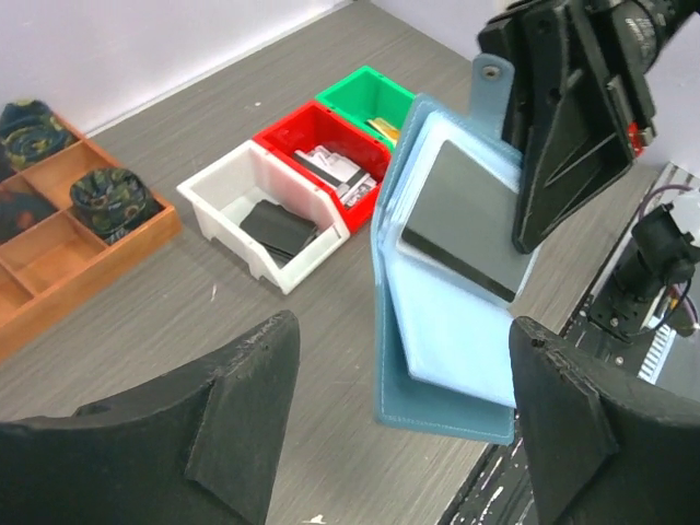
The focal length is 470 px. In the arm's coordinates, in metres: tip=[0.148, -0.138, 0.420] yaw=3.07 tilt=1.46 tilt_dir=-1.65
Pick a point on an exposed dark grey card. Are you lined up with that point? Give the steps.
Exposed dark grey card: pixel (461, 219)
Where the gripper would land if it went straight down: (384, 379)
Error right in the image ≈ 0.034 m
Error up in the image ≈ 0.081 m
Image right, in the arm's axes = (cos(yaw), sin(yaw)) = (cos(3.07), sin(3.07)) = (-0.997, 0.072)
Image up, in the arm's axes = (-sin(yaw), cos(yaw)) = (-0.072, -0.997)
Move = error right × image right + error up × image up = 0.034 × (-0.997, 0.072) + 0.081 × (-0.072, -0.997) = (-0.040, -0.078) m
New position = tip + move = (0.148, -0.138) + (-0.040, -0.078) = (0.108, -0.216) m
Distance to move = √((-0.040)² + (-0.078)²) = 0.088 m
Lined up (within 0.02 m)? 0.088 ≥ 0.02, so no
